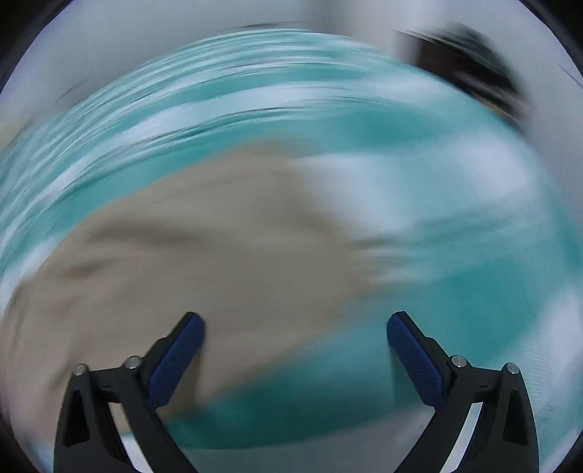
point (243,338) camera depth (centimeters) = 10.5
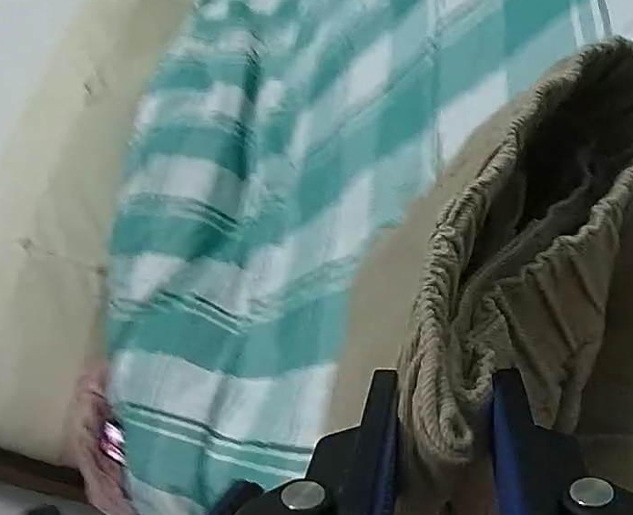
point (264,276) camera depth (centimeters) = 71.0
